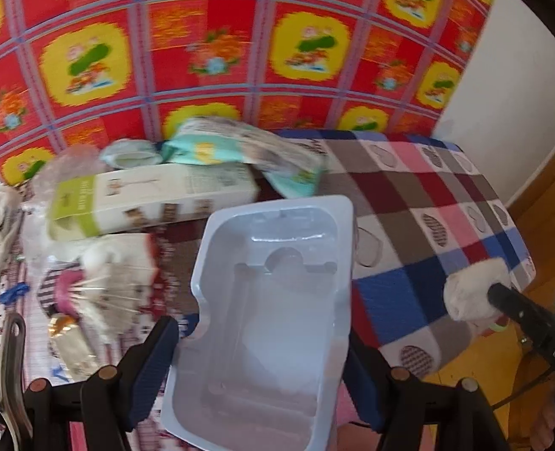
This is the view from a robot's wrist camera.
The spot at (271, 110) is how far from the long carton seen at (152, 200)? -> 24.5 cm
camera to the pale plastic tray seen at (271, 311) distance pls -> 12.2 cm
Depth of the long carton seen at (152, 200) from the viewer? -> 23.2 cm
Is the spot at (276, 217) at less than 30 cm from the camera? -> yes
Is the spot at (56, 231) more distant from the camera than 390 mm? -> no
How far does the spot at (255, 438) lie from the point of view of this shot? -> 7.8 cm
